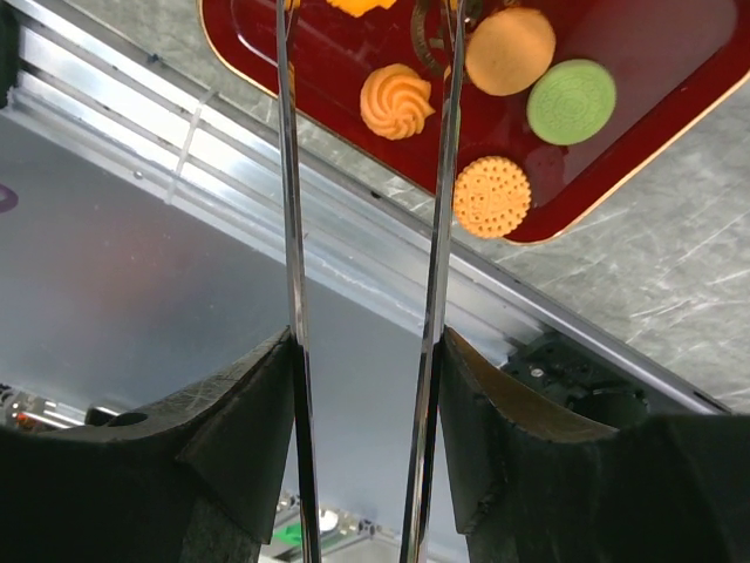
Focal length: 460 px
- how far is the green cookie at column 574, row 99 in front of gripper along the direction its pointing
[inches] Answer in JSON.
- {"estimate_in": 5.8}
- Sideways move to line up with the dotted orange cookie at column 493, row 190, please. [inches] Answer in JSON. Positive means left.
- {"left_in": -2.7}
- Ignoring left-right and up-down, how far ahead of the fingers along the approach axis is the red rectangular tray at column 675, row 55? [inches] Answer in JSON.
- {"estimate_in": 6.0}
- Horizontal alignment with the red rectangular tray at column 675, row 55 requires moving which way, left or right? Answer in JSON.
- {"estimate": "right"}
- How far is the orange swirl cookie at column 394, row 96 from where the fingertips are? [inches] Answer in JSON.
- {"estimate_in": 6.1}
- Tell me the along-axis distance from the gripper's tips to the dotted orange cookie at column 493, row 190. [inches] Answer in JSON.
- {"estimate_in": 5.3}
- State the lateral offset of the green cookie at column 574, row 99 with respect to the gripper tips. [inches] Answer in JSON. Use signs: + is left.
- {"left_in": -4.1}
